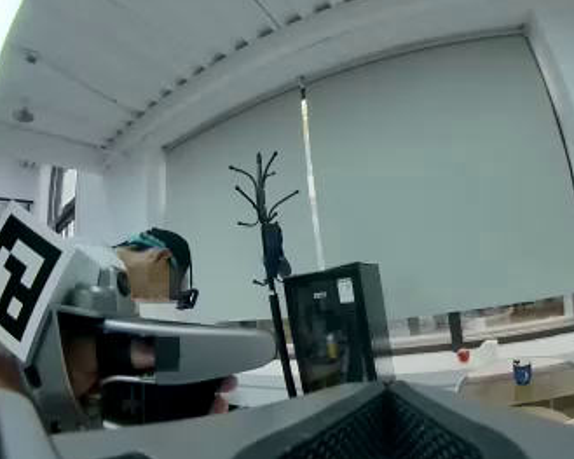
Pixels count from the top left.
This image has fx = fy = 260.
How far is the point at column 498, row 53 beyond the low round table located at column 562, row 398 as seen from the camera? (Unit: millimeters)
Answer:
742 millimetres
distance from camera to the point at column 255, row 278? (Unit: millimeters)
Answer:
2110 millimetres
Which is more close to camera, the point at column 569, row 171 or the small blue container located at column 522, row 374?
Answer:
the small blue container located at column 522, row 374
How far into the scene is the point at column 327, row 346, counting from the camera? (Unit: millimeters)
Answer:
1118 millimetres
